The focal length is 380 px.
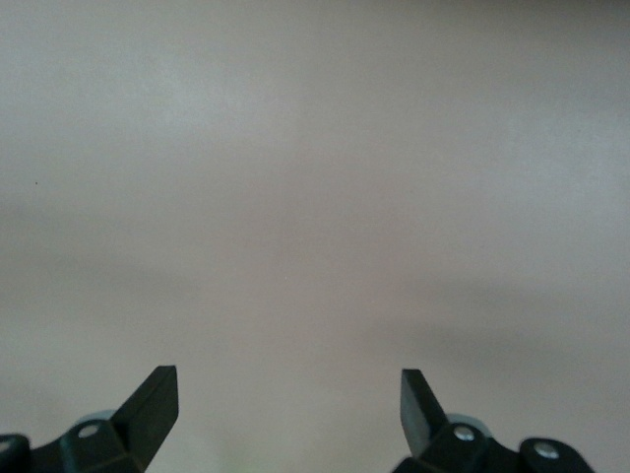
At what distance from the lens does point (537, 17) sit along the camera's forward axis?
1.605 feet

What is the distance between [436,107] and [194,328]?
0.484 meters

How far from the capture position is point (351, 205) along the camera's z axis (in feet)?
1.794

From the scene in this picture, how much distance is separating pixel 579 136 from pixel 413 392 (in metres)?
0.534

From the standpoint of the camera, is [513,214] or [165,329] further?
[165,329]

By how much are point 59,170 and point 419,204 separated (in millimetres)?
536

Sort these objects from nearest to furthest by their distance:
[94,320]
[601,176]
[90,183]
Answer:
1. [601,176]
2. [90,183]
3. [94,320]

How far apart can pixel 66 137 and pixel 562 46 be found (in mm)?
702

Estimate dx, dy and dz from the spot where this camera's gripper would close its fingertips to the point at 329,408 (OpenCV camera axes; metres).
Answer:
(0.030, 0.211, 0.440)

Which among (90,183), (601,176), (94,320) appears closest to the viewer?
(601,176)

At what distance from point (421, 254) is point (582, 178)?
24.0cm

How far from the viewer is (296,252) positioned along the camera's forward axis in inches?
22.21

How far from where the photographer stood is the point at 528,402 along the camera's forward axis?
1.901 ft

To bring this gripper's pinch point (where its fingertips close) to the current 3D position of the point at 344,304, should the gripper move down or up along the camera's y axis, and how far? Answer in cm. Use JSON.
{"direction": "down", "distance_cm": 3.9}

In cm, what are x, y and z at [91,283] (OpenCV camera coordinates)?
(-35.6, 7.1, 59.5)

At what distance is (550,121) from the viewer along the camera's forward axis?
51.0 cm

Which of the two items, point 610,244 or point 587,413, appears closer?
point 610,244

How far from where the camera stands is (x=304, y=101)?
52.7cm

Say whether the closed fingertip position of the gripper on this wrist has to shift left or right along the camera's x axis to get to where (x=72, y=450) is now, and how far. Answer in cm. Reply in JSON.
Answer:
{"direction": "left", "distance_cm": 5.3}

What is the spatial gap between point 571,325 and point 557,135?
0.275 meters

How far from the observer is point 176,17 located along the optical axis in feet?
1.705

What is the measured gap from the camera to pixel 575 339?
55.8 centimetres

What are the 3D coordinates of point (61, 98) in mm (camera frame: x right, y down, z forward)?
(-372, -204, 549)

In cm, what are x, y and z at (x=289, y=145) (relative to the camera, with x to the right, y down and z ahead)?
(-3.9, -13.1, 53.9)

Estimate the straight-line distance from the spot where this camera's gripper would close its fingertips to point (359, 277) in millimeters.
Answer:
407

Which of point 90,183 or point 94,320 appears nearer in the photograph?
point 90,183

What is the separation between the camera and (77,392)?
63.0 cm
